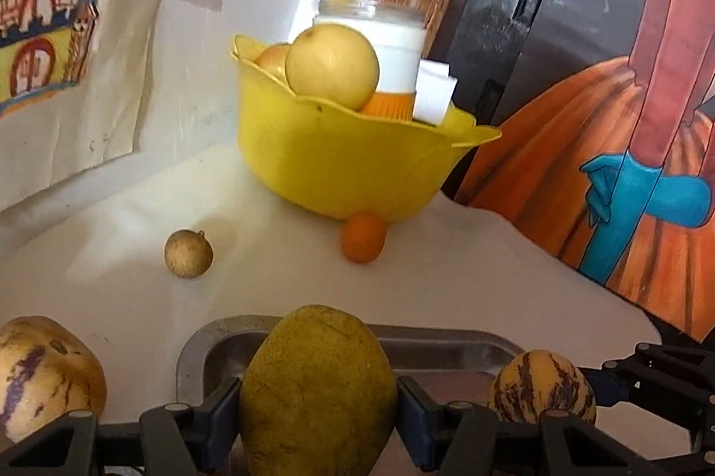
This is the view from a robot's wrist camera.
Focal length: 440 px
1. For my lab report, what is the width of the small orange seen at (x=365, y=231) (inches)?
1.2 inches
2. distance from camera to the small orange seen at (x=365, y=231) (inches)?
11.3 inches
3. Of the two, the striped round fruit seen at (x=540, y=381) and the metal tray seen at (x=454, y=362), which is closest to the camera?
the striped round fruit
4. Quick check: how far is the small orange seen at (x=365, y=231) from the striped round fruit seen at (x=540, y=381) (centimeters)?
15.2 centimeters
